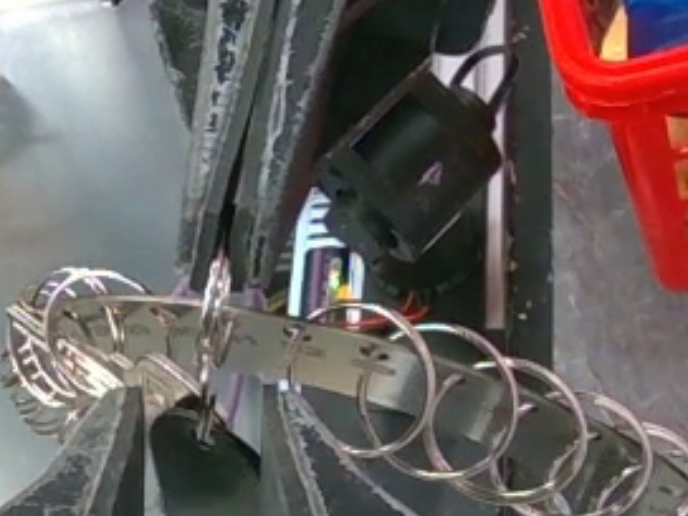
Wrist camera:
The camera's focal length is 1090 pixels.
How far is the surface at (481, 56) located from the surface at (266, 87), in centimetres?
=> 54.1 cm.
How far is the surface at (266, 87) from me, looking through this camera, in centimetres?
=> 14.2 cm.
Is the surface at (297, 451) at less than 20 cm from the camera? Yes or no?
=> Yes.
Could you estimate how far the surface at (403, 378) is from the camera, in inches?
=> 5.9 in.
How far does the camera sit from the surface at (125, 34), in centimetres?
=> 82.1 cm.
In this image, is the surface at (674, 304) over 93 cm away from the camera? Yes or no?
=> No.
